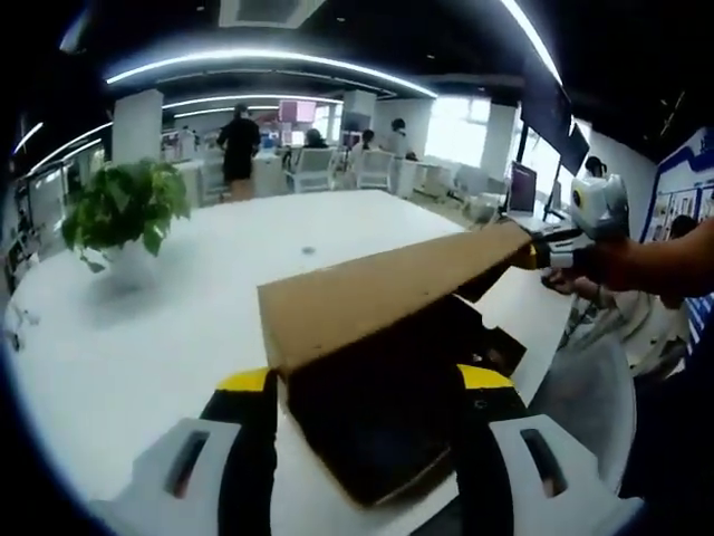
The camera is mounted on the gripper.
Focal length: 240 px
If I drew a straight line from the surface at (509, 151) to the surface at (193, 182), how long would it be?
I'd say 17.9 feet.
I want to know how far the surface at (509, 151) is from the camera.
The camera is 12.3 feet from the surface at (509, 151).
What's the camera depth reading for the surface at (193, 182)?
Somewhere near 7.2 feet.
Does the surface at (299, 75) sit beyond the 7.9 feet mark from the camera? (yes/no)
Yes
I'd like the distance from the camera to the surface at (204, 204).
Approximately 8.1 feet.
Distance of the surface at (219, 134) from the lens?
It's 6.5 feet away.
